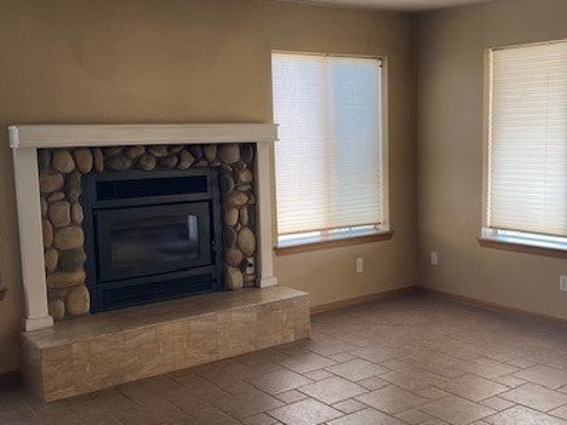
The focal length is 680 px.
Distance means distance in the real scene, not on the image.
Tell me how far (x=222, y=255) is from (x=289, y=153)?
3.24 feet

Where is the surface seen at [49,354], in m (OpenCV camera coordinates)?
(-1.31, 0.79, 3.82)

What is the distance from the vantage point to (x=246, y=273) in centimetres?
507

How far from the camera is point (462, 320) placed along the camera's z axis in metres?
5.26

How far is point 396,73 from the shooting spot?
19.2ft

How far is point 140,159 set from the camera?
14.7 feet

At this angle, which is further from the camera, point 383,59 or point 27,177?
point 383,59

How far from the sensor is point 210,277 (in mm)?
4937

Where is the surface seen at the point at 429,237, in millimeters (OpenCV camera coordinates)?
(1309, 224, 6025)

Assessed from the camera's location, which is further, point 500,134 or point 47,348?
point 500,134

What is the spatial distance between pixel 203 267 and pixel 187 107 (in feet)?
3.75

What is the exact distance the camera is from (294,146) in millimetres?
5336

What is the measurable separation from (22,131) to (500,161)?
140 inches

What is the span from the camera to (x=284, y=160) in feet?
17.4

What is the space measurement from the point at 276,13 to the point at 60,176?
2047 millimetres

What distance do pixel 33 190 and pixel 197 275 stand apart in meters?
1.33

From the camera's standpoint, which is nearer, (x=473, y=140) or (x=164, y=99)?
(x=164, y=99)

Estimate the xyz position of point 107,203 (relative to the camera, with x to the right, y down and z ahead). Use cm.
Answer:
(-114, -6, 441)

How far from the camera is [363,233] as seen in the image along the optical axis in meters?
5.82

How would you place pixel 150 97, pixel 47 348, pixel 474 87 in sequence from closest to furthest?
pixel 47 348 < pixel 150 97 < pixel 474 87

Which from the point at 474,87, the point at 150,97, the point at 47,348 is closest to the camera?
the point at 47,348

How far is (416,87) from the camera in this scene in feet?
19.6

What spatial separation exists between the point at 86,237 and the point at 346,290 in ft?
7.55
